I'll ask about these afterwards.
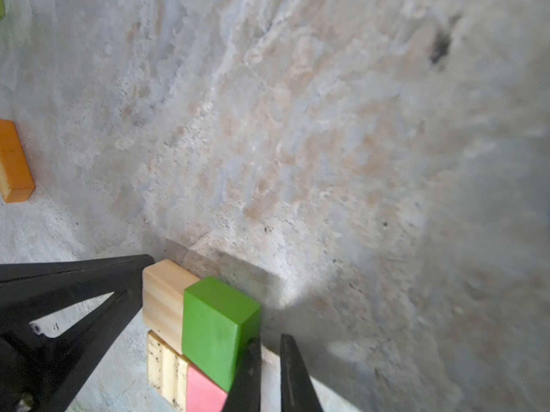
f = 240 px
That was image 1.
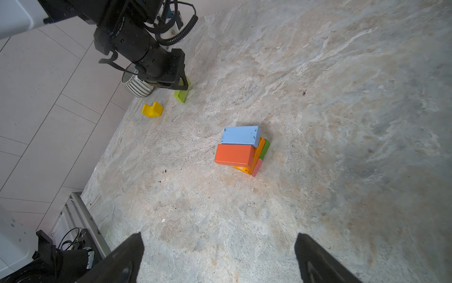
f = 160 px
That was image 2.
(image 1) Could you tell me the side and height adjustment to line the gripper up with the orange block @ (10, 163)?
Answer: left: 0.206 m, up: 0.034 m
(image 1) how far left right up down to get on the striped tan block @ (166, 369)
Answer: left: 0.049 m, down: 0.028 m
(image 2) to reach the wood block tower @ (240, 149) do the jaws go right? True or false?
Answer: true
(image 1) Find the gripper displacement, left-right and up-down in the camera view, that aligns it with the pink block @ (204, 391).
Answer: left: 0.027 m, down: 0.025 m
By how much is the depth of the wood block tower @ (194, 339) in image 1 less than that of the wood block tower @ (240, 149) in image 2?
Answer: 0.144 m
